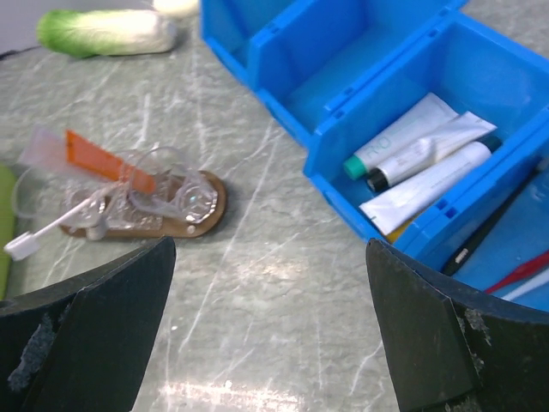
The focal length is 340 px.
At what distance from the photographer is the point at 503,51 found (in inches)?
13.22

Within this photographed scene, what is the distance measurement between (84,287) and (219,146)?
1.529 ft

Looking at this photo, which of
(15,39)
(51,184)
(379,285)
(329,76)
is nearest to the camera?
(379,285)

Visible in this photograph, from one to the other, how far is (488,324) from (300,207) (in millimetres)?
404

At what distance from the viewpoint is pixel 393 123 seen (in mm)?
439

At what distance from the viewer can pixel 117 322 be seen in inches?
3.89

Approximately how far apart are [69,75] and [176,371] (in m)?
0.648

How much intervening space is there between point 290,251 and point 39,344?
1.271 ft

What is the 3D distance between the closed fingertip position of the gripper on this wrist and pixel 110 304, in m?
0.070

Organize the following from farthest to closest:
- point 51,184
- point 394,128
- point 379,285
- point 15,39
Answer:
point 15,39, point 51,184, point 394,128, point 379,285

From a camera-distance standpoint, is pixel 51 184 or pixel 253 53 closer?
pixel 253 53

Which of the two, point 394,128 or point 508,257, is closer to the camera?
point 508,257

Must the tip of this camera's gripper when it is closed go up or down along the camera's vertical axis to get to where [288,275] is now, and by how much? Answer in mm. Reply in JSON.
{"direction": "down", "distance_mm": 74}

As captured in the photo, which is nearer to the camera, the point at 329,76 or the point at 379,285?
the point at 379,285

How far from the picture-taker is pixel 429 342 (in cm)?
8.5

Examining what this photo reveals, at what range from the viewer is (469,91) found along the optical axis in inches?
16.21

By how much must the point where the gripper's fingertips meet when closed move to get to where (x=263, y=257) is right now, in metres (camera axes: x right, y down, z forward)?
(-0.018, 0.053, 0.308)

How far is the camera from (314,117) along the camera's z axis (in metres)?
0.500

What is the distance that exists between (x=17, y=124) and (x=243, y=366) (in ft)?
2.293

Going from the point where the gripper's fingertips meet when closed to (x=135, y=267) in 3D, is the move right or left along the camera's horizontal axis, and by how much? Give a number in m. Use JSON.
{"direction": "left", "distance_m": 0.042}

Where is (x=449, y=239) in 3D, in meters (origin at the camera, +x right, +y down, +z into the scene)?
(0.192, 0.041, 0.383)

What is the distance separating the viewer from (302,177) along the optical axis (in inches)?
18.79

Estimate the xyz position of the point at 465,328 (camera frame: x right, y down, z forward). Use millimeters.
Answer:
(38, 25, 69)

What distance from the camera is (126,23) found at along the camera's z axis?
1.972 ft

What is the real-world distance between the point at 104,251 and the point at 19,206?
24.1 centimetres

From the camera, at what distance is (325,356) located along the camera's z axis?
395 mm

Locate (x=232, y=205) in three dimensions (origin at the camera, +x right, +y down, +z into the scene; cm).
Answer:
(-7.1, 0.2, 49.6)
